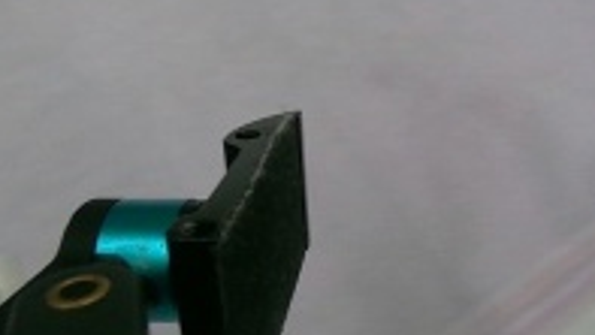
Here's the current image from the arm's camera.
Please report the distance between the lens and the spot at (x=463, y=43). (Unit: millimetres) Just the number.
220
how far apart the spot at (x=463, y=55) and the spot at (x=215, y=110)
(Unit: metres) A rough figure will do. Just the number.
0.09
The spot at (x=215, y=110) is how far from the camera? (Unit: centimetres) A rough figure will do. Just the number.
22
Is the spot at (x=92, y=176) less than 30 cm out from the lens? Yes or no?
yes
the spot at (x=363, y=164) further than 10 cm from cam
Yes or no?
yes
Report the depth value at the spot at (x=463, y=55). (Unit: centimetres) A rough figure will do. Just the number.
22
